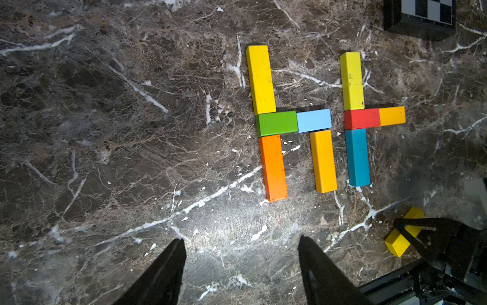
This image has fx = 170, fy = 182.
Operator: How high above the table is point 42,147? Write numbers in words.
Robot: zero centimetres
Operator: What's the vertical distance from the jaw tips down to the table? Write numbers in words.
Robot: fifteen centimetres
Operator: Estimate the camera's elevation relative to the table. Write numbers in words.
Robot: twenty-four centimetres
